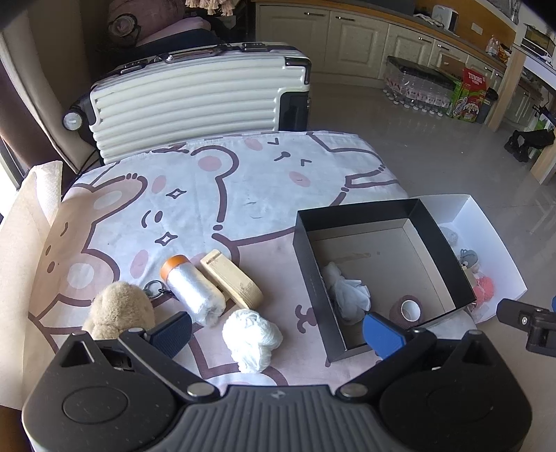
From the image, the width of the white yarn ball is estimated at 0.065 metres.
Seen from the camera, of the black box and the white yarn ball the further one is the black box.
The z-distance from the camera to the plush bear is 0.236 metres.
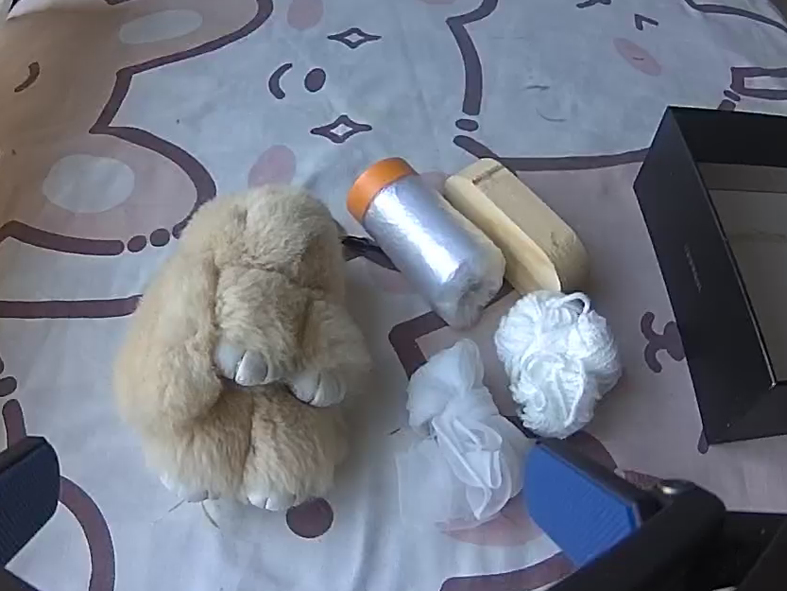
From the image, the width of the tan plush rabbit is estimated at 0.108 metres.
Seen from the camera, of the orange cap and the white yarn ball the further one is the orange cap.
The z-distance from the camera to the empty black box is 0.343 metres.
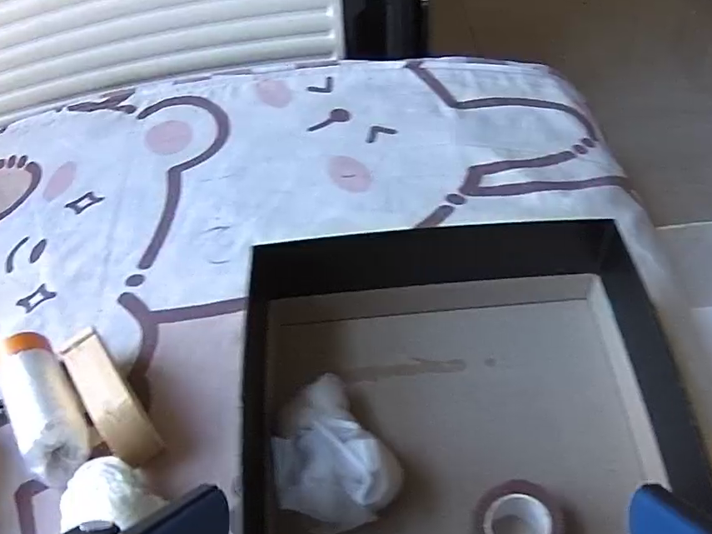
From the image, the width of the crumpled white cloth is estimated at 0.051 metres.
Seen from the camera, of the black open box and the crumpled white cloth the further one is the black open box.
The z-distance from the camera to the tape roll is 0.287 metres.
